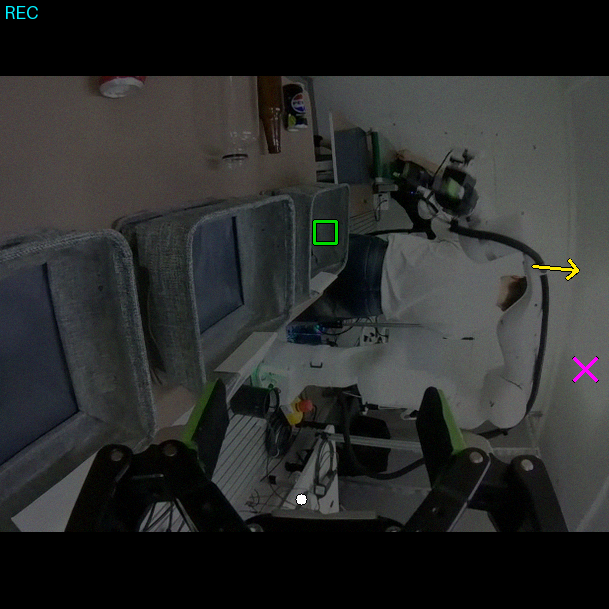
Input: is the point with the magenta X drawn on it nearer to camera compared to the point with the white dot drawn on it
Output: No
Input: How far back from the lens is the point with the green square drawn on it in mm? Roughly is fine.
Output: 941 mm
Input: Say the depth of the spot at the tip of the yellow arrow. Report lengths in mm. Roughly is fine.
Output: 2714 mm
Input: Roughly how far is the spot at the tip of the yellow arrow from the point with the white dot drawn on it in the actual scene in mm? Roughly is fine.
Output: 3265 mm
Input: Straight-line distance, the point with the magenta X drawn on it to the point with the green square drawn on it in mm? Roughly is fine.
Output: 3030 mm
